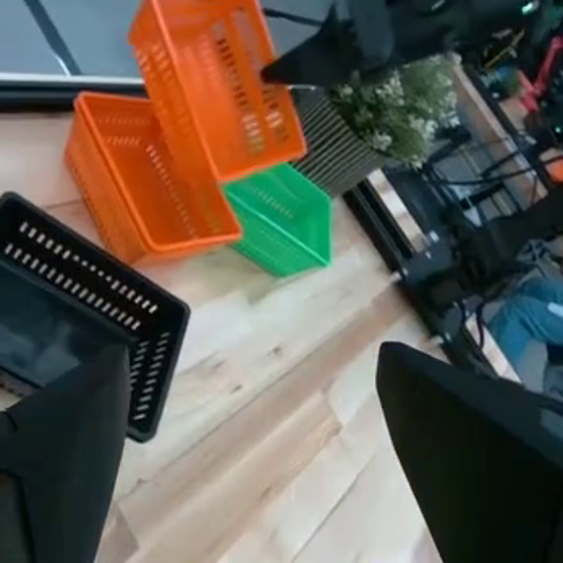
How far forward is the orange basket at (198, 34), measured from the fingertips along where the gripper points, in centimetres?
about 39.3cm
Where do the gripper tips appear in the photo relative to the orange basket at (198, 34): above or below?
below
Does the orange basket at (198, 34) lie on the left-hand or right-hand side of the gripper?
left
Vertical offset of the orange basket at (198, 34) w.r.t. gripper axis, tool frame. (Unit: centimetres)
9.8cm up
